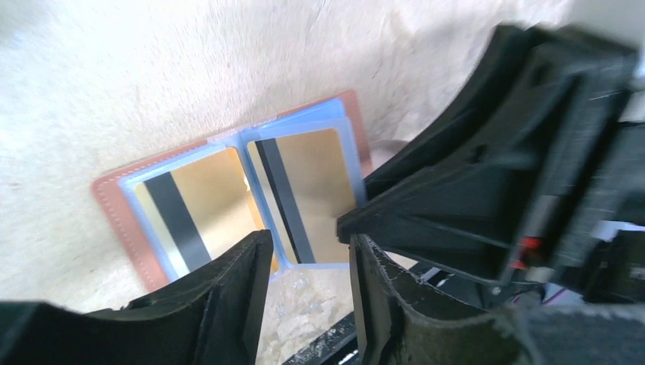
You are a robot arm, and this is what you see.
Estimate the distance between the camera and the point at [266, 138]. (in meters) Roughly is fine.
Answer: 0.18
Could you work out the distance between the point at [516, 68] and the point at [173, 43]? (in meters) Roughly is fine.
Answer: 0.16
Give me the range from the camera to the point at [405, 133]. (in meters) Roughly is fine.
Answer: 0.26
